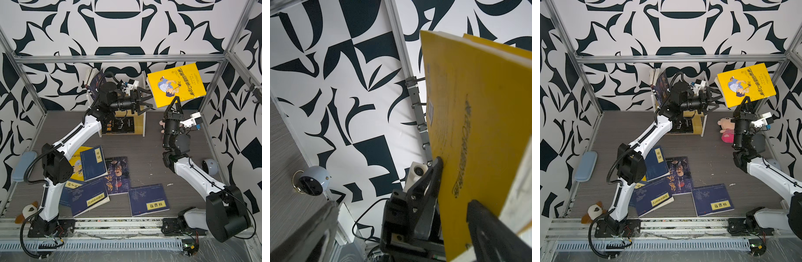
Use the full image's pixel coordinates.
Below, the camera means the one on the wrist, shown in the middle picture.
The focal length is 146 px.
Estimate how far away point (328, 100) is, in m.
0.534
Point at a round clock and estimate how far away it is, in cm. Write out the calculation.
Pixel: (313, 183)
Opposite edges: (292, 176), (328, 183)
Apparent span = √((328 − 292)² + (183 − 176)²) = 37 px
True span ≈ 12.3 cm
Depth = focal length × true span / apparent span = 146 × 12.3 / 37 = 48.5 cm
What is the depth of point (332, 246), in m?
0.089
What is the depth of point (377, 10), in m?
0.448
